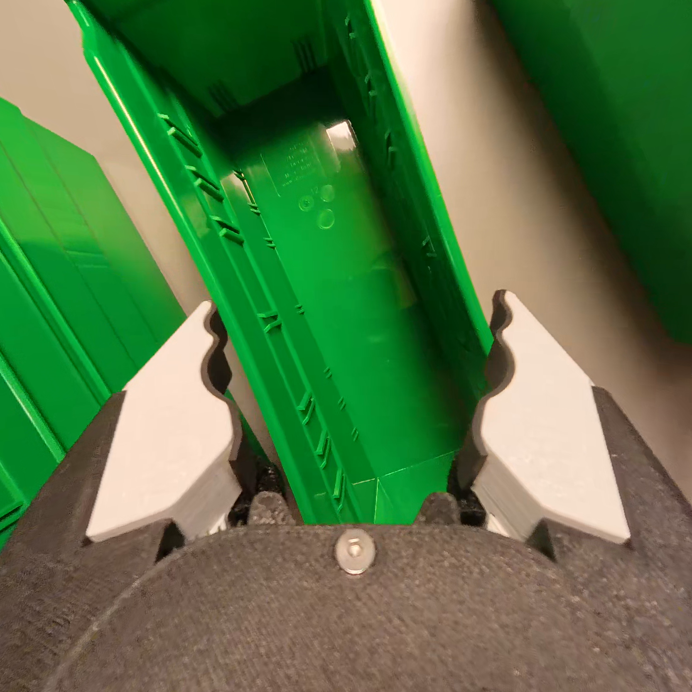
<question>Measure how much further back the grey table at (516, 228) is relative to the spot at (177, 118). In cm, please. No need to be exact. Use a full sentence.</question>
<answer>The depth of the grey table at (516, 228) exceeds that of the spot at (177, 118) by 6 cm.</answer>
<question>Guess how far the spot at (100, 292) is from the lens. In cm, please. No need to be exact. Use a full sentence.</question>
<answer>The spot at (100, 292) appears at a camera distance of 16 cm.</answer>
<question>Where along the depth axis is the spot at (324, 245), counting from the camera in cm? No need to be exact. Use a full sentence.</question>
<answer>The z-distance from the camera to the spot at (324, 245) is 21 cm.</answer>
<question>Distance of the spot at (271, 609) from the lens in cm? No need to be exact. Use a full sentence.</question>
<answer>The distance between the lens and the spot at (271, 609) is 5 cm.</answer>
